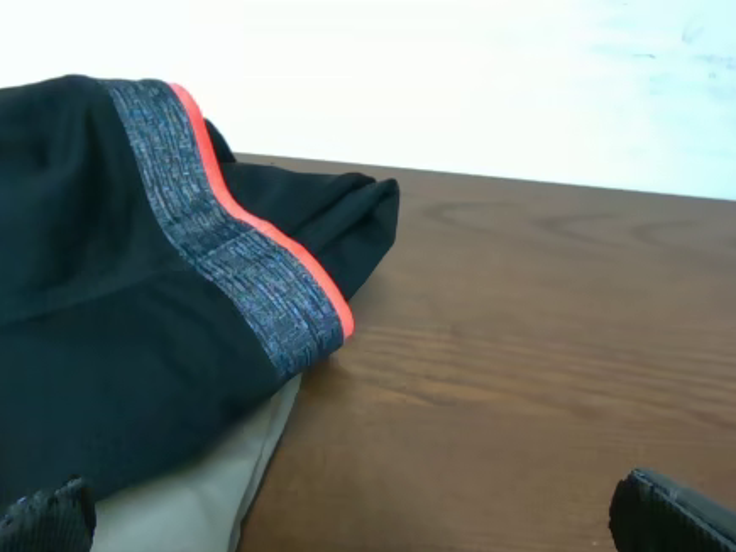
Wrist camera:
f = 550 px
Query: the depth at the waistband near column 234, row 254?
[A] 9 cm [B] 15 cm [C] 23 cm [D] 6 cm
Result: [C]
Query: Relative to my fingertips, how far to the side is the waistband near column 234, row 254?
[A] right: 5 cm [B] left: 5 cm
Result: [B]
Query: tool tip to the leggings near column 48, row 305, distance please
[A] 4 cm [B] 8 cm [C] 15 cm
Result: [C]
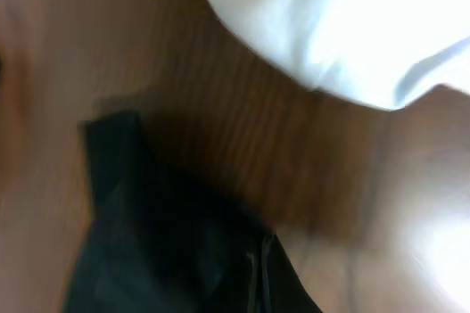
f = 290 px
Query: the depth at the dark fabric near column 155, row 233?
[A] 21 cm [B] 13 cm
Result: [B]
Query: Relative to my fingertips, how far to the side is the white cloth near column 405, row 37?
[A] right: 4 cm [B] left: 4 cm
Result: [A]
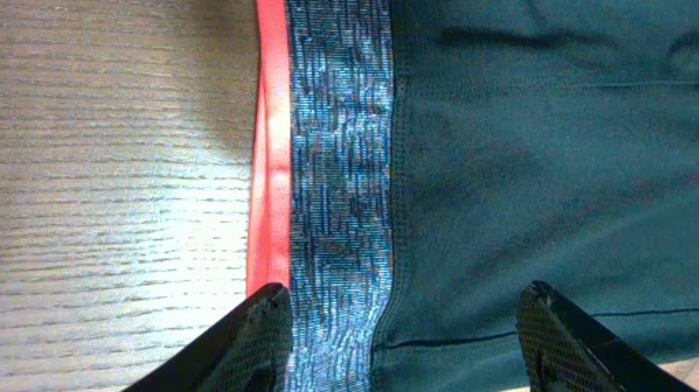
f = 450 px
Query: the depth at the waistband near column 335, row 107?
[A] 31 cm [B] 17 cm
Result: [B]
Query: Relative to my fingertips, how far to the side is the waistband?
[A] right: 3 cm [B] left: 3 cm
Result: [B]
